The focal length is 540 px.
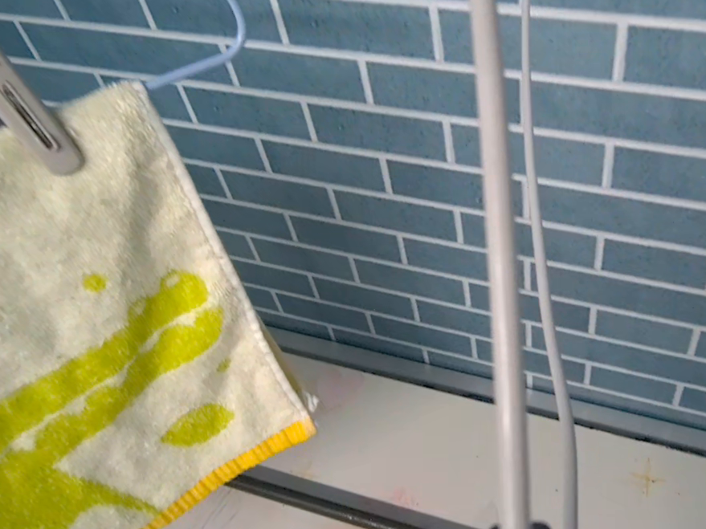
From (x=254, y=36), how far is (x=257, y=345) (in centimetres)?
23.2

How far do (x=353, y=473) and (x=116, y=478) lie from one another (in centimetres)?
25.0

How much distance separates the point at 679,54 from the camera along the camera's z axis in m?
0.289

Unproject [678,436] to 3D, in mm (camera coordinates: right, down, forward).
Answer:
(322, 163, 483)

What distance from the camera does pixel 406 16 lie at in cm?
37.4

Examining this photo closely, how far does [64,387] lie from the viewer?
32.5 cm

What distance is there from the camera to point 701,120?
304 millimetres

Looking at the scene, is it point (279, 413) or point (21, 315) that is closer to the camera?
point (21, 315)

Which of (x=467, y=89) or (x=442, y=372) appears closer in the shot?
(x=467, y=89)

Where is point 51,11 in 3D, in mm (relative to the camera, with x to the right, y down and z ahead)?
(-244, -204, 545)

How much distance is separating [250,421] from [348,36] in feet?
0.850

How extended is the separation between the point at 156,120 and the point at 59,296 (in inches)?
3.54

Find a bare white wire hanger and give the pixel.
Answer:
(493,238)

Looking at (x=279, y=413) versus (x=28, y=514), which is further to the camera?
(x=279, y=413)

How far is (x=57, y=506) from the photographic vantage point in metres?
0.355

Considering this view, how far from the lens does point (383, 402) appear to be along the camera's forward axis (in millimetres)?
611

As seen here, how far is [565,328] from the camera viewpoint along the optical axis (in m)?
0.491

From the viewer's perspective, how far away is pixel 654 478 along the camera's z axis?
464mm
